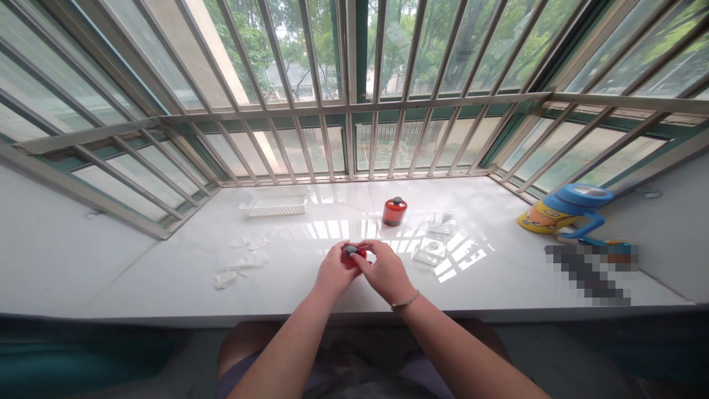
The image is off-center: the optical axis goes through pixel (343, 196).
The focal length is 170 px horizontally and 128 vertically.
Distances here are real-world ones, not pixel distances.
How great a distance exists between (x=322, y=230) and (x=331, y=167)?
2.329ft

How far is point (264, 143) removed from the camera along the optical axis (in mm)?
2082

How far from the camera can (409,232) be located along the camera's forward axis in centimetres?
135.9

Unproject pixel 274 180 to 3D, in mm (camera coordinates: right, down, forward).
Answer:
(-355, -110, 881)

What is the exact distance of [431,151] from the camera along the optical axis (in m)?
6.347

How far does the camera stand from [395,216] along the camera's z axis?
1.906 ft

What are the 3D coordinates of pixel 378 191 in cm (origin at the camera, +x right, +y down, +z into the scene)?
(19.4, -4.4, 93.5)

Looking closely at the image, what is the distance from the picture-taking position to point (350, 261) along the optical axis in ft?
1.399

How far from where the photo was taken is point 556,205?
492 millimetres

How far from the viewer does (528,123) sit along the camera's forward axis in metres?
0.672

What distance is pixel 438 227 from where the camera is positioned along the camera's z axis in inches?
23.86

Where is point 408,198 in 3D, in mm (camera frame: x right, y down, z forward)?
(391, 12, 1022)

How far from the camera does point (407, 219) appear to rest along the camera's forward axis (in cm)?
128.9
